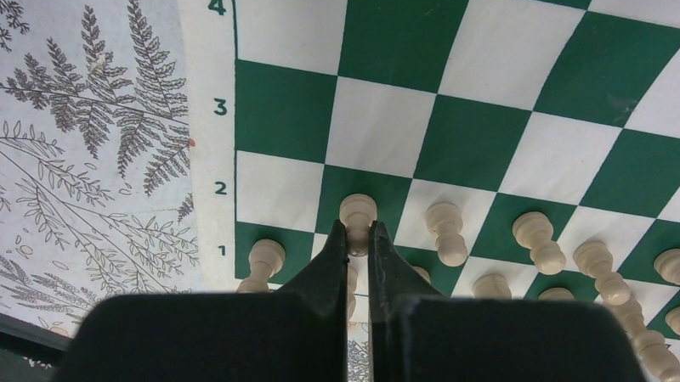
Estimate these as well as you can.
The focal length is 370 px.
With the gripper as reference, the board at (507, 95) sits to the right.
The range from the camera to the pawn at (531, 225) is 15.7 cm.
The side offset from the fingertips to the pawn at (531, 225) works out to 7.3 cm right.
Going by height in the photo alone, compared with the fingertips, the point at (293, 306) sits lower.
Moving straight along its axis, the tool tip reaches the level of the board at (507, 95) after 2.9 cm.
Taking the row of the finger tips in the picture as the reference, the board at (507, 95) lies above it.
